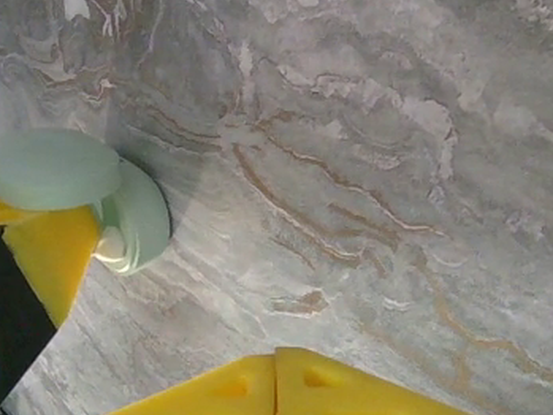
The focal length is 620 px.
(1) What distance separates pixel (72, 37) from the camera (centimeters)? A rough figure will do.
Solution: ~25 cm
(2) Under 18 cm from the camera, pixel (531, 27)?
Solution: Yes
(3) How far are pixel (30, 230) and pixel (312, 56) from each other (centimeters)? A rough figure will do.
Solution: ~10 cm
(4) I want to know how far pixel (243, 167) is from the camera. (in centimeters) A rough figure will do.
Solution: ~18 cm
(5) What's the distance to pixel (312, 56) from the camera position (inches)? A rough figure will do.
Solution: ~6 in
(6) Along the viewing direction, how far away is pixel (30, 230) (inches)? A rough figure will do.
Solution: ~7 in
